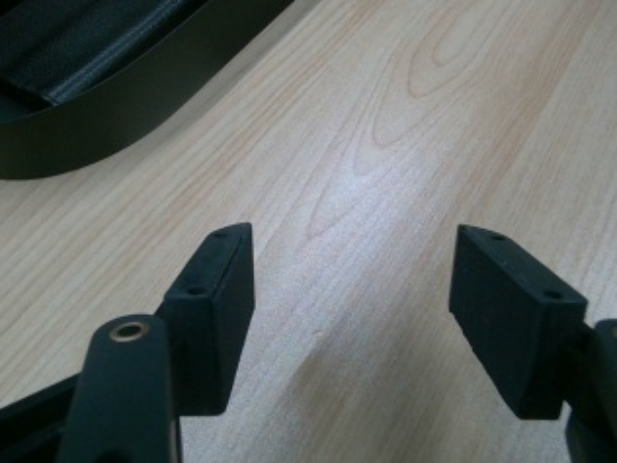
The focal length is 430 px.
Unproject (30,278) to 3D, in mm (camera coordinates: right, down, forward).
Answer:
(-104, 18, 158)

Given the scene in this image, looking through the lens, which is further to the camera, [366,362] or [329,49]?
[329,49]

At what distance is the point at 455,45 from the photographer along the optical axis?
0.185 meters

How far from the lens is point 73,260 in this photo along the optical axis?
0.522 ft

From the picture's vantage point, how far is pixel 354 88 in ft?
0.598

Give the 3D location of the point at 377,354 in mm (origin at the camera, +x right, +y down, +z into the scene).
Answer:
(20, 35, 121)

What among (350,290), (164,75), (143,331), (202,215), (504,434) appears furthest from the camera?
(164,75)

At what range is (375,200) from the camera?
0.489ft

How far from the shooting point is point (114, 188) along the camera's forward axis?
0.175 m

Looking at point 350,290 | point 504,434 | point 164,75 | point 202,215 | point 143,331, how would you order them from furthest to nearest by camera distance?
point 164,75 → point 202,215 → point 350,290 → point 504,434 → point 143,331

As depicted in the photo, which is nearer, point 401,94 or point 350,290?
point 350,290

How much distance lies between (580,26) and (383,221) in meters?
0.127

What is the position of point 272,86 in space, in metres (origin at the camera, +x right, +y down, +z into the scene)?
(-0.016, -0.066, 0.193)

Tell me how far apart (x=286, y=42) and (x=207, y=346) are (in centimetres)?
17.8

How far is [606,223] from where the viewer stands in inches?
5.08

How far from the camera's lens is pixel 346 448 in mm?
109

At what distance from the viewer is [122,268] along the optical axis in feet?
0.501

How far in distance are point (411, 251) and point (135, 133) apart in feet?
0.425

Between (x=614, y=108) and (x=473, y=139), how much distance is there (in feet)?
0.169

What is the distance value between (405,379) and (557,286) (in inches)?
2.23

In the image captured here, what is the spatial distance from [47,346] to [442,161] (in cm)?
15.0

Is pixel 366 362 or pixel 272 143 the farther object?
pixel 272 143

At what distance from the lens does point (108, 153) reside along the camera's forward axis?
0.608 feet
